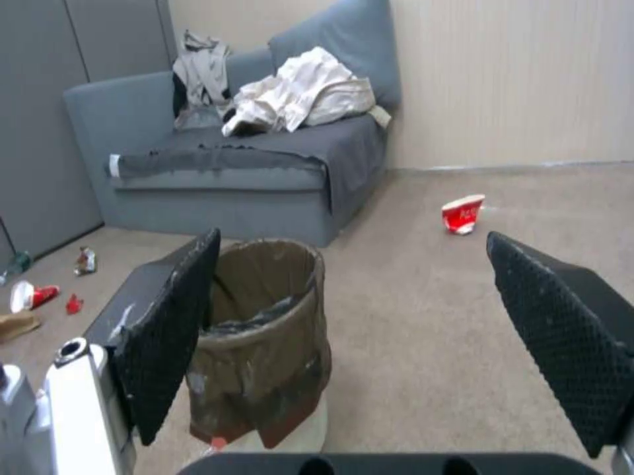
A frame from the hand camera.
1. What's the distance from my viewpoint to the trash can at pixel 265,344 (cm)? Round it. Leave out the unit.
40
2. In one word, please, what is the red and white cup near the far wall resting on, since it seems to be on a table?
Floor
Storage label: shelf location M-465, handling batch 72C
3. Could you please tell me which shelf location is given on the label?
The shelf location on the label is M-465.
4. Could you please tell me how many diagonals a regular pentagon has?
A regular pentagon has five diagonals.
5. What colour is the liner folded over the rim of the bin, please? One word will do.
Brown
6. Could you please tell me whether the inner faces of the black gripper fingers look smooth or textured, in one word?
Textured
